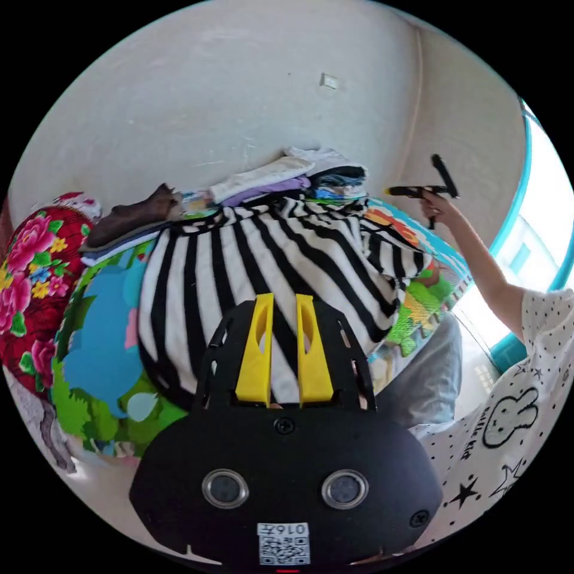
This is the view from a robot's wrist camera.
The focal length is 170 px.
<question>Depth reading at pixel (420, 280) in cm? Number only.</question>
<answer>49.2</answer>
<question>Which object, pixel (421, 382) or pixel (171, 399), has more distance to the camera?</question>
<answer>pixel (421, 382)</answer>
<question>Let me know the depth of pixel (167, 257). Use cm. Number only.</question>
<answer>45.3</answer>
